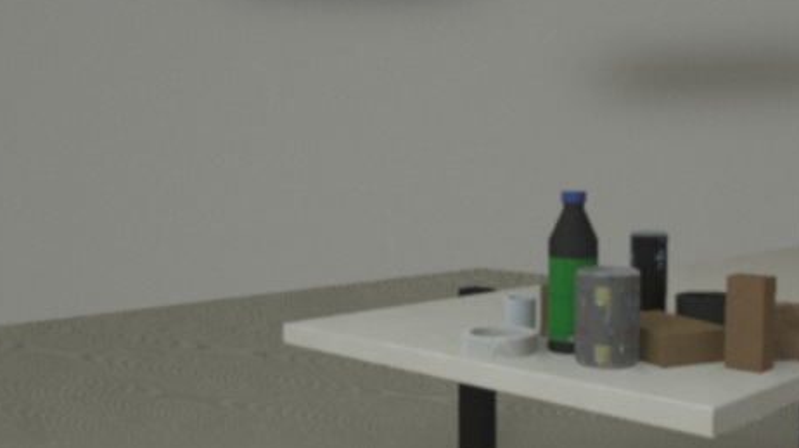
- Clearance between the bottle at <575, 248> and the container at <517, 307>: 0.05 m
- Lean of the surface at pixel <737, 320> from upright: 0°
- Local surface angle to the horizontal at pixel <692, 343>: 90°
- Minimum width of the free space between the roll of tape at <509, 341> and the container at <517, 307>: 0.03 m
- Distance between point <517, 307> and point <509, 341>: 0.12 m
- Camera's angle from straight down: 86°
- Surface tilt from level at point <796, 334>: 90°
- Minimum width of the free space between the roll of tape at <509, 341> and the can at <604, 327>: 0.06 m
